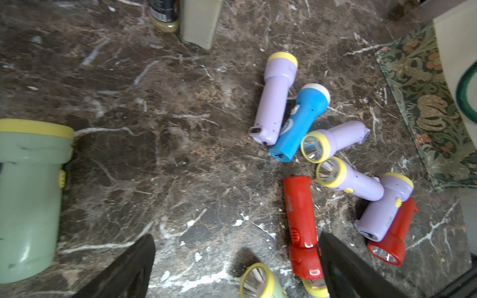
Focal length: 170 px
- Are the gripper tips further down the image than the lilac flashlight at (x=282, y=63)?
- Yes.
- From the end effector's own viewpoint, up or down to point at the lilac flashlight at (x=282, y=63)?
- That's a move up.
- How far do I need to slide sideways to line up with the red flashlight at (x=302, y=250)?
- 8.6cm to the right, approximately.
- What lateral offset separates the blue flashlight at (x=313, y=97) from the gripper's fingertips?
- Just about 11.2cm to the right.
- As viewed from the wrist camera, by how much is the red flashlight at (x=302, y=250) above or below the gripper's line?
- Target offset 12.1cm down.
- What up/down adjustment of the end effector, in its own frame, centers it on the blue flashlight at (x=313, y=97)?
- It's 4.1cm up.
